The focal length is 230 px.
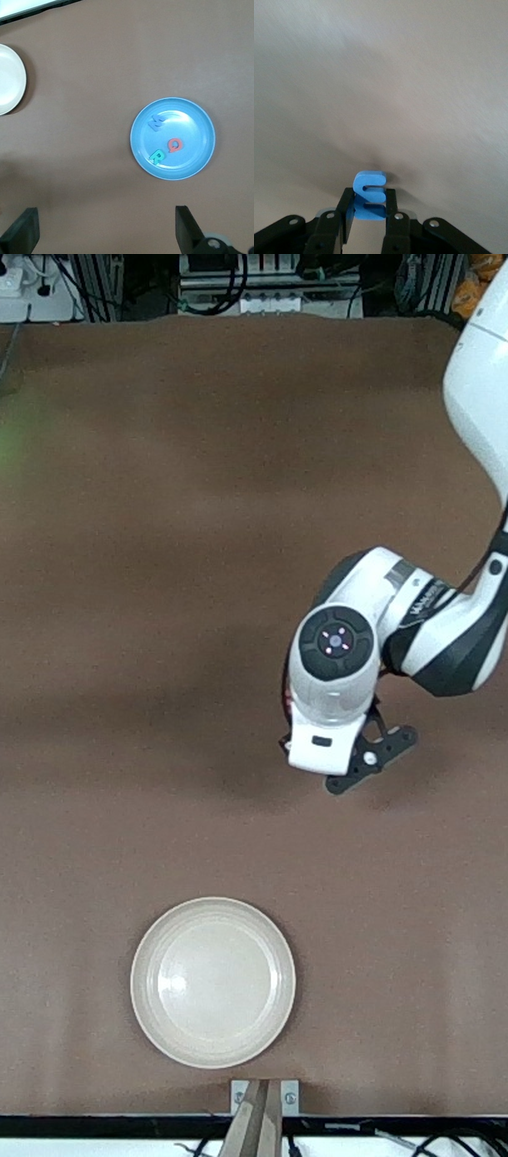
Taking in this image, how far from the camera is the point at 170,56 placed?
0.570 m

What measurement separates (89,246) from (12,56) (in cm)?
55.9

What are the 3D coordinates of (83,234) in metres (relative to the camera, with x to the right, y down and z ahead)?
(-0.119, 0.292, 0.629)

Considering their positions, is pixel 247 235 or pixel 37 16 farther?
pixel 37 16

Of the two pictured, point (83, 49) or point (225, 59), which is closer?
point (225, 59)

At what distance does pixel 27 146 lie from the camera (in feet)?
2.110

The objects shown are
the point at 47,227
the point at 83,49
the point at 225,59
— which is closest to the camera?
the point at 225,59

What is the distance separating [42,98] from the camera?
24.77 inches

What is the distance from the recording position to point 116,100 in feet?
1.956

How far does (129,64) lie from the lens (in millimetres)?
587

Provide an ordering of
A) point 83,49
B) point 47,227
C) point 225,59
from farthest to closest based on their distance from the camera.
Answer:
point 47,227, point 83,49, point 225,59

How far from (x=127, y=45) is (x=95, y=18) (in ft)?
0.373

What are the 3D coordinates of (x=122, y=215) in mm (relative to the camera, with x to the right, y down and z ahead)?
(-13, 232, 608)

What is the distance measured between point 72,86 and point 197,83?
12.49 inches

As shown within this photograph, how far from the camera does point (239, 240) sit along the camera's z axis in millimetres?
564

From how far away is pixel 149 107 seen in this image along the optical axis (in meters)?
0.566

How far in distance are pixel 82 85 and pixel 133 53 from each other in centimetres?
15.5

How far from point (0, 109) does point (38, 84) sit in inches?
5.11

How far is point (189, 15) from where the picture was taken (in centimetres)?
55.8

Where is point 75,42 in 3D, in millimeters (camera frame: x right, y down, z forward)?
(-135, -223, 607)

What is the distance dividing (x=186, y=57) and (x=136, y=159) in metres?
0.276

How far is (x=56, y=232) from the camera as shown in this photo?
64.1 centimetres

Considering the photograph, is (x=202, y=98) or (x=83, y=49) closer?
(x=202, y=98)
